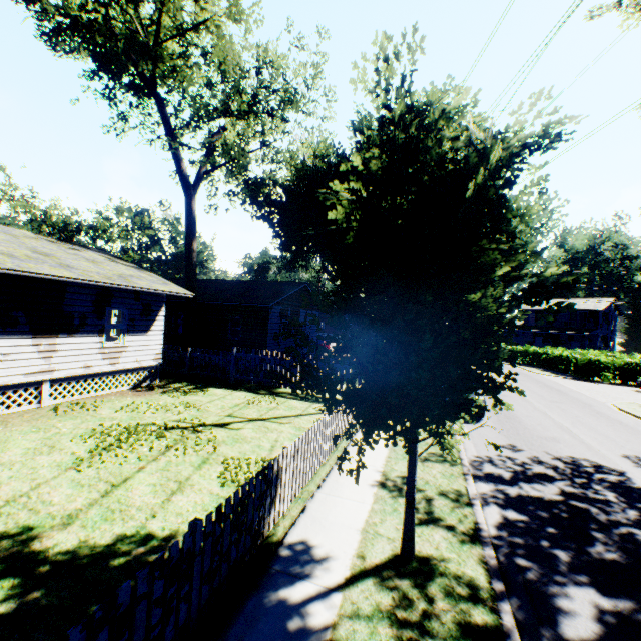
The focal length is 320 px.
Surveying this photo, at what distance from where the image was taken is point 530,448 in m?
10.5

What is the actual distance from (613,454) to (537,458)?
3092 mm

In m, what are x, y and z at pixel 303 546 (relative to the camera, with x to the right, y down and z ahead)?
(-0.26, 3.58, 5.08)

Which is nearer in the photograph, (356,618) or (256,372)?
(356,618)

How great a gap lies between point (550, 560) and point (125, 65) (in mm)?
24335

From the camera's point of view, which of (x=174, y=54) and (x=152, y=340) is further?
(x=174, y=54)

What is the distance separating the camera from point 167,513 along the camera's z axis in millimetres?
5828

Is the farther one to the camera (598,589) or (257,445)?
(257,445)

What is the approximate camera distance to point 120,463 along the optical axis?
752 centimetres

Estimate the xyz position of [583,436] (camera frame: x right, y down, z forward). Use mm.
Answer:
(9933, 4371, 12109)

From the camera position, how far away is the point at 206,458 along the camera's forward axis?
26.7ft

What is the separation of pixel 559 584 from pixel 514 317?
4.41 m

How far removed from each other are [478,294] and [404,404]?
1.83 metres

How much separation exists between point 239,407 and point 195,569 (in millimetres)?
9438

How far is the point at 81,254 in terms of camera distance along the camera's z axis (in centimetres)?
1463

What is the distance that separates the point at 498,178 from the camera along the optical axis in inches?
165

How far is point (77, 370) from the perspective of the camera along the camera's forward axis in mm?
12211

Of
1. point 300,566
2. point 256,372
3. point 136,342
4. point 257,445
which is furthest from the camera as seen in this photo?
point 256,372

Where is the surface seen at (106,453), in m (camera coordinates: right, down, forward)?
(-5.36, 3.33, 8.04)

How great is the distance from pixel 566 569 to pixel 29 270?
14362 millimetres

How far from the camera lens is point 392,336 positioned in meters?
4.46

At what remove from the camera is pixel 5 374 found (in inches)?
398

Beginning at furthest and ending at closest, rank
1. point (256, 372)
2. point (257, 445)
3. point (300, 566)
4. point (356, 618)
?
point (256, 372) → point (257, 445) → point (300, 566) → point (356, 618)
